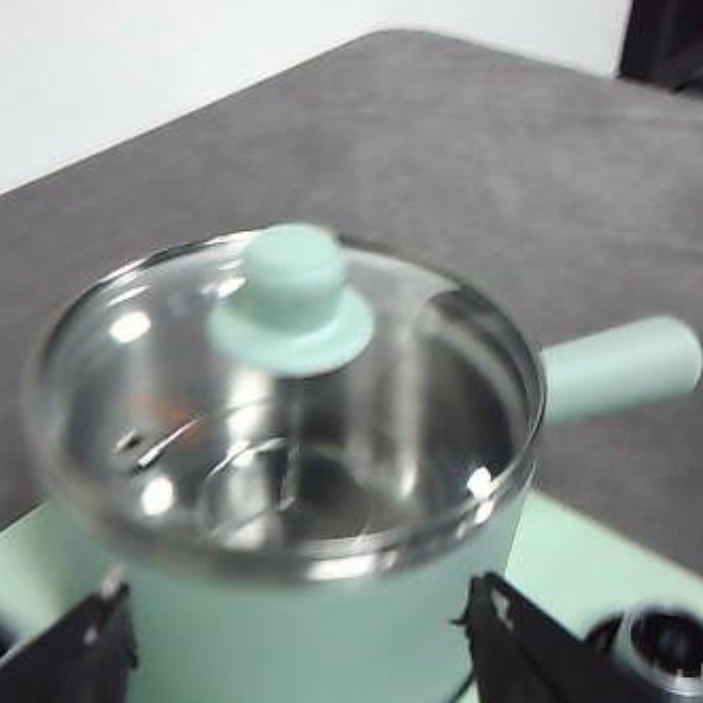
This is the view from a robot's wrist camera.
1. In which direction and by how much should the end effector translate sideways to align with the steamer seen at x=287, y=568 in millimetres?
5 millimetres to the left
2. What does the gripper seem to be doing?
Probably gripping or placing the pot
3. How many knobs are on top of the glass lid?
Just one
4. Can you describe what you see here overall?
A mint green pot with a clear, metal-rimmed lid sits on a matching green base, its handle sticking out to the right. Behind it is a dark grey surface with a white area beyond. Black gripper fingers reach in from the bottom on both sides of the pot.
